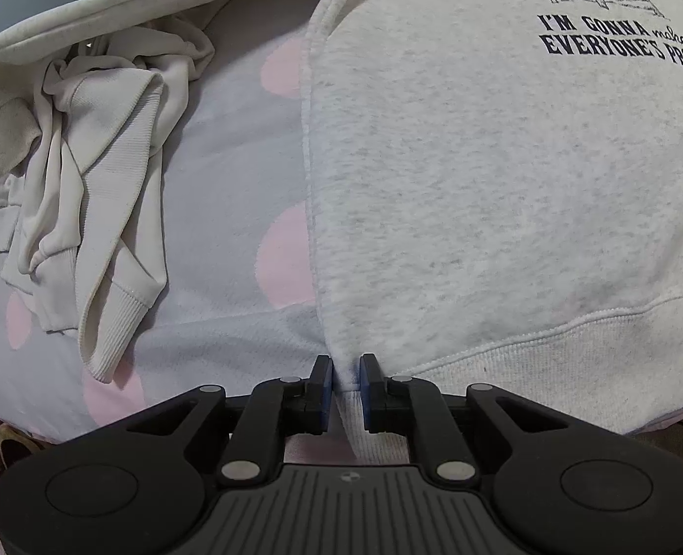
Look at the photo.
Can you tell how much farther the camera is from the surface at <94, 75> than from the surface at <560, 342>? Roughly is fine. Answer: The surface at <94, 75> is 6 cm farther back.
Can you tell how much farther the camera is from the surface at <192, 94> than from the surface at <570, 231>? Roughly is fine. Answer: The surface at <192, 94> is 10 cm farther back.
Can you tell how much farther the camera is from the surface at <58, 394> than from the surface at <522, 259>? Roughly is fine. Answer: The surface at <58, 394> is 7 cm farther back.
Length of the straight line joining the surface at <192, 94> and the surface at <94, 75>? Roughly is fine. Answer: I'd say 9 cm.
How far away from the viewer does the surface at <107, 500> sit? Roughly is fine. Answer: Roughly 5 cm from the viewpoint.
